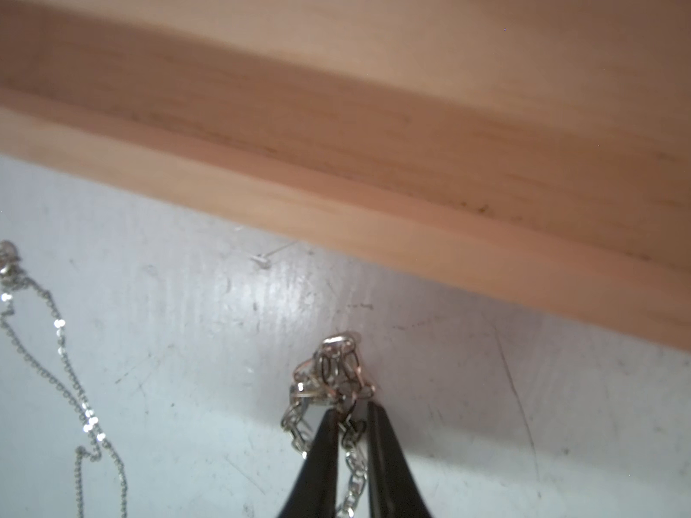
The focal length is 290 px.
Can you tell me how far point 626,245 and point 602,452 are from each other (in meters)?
0.066

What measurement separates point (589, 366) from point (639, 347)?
1.3cm

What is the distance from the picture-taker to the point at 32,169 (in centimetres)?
9.5

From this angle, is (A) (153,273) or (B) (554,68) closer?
(B) (554,68)

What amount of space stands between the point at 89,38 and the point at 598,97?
0.126 meters

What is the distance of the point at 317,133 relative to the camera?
0.245ft

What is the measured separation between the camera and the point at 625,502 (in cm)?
9.3

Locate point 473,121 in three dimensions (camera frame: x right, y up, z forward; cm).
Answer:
(3.1, 3.0, 6.8)

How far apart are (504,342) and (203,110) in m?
0.104

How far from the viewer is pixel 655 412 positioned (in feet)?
0.272

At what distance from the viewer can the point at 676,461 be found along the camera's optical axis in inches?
3.39

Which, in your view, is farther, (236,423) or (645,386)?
(236,423)

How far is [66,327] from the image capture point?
0.112 m

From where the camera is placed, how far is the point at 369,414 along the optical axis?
91 mm

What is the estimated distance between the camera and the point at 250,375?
0.341 feet

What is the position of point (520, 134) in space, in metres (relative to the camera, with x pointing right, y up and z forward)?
(0.041, 0.027, 0.067)

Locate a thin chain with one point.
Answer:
[74, 389]

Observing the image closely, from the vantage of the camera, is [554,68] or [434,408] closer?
[554,68]
